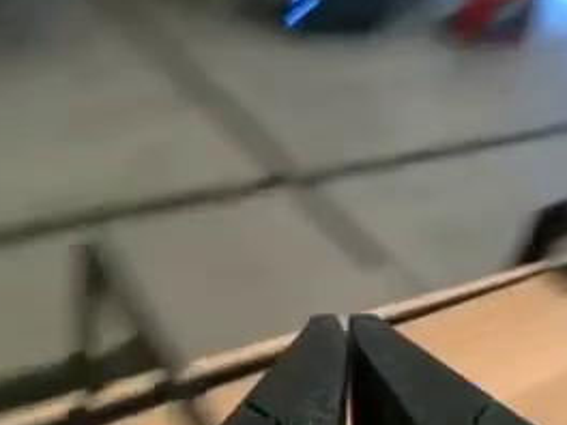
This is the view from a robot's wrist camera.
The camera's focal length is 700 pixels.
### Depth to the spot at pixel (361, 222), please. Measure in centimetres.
207 centimetres

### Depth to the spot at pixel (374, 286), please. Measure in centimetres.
182 centimetres

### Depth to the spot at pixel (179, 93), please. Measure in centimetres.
261 centimetres

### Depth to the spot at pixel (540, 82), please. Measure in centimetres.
335 centimetres

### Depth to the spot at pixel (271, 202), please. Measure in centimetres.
208 centimetres

